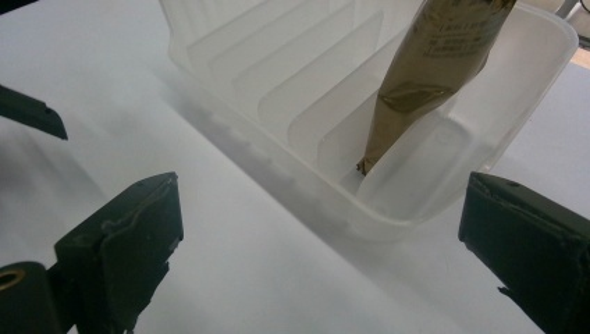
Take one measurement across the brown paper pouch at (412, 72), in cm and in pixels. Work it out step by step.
True span ≈ 3.3 cm
Edge pixels: (391, 61), (452, 94)
Span in pixels = √((452 − 391)² + (94 − 61)²) = 69 px
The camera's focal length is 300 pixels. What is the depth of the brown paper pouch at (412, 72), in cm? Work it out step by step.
Depth = focal length × true span / span in pixels = 300 × 3.3 / 69 = 14.3 cm
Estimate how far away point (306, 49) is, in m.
0.241
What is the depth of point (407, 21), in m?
0.222
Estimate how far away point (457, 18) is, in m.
0.115
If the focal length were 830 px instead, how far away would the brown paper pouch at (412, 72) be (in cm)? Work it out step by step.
Depth = focal length × true span / span in pixels = 830 × 3.3 / 69 = 39.7 cm
